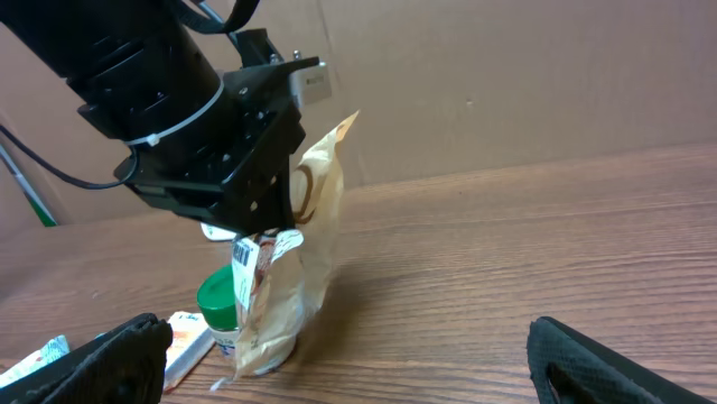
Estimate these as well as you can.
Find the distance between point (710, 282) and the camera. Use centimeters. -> 30.2 cm, roughly.
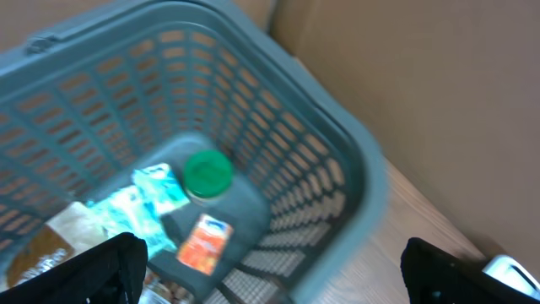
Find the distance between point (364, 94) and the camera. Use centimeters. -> 57.9 cm, roughly.
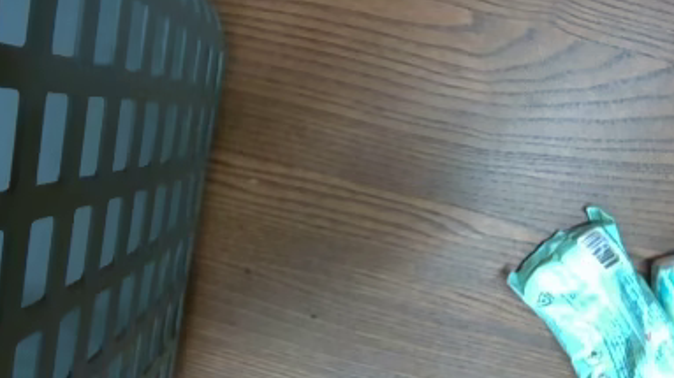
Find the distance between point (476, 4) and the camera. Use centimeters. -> 35.5 cm, roughly.
